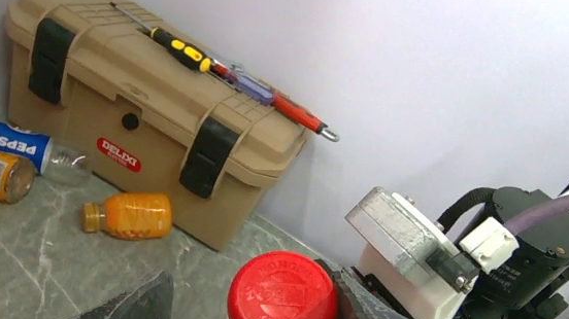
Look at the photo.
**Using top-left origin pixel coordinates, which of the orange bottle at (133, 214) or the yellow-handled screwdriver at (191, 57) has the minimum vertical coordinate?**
The yellow-handled screwdriver.

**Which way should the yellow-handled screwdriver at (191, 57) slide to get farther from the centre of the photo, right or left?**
Left.

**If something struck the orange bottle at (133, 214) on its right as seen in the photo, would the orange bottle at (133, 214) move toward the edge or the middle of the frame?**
The edge.

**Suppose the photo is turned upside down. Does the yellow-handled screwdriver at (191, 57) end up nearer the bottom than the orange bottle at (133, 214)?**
Yes.

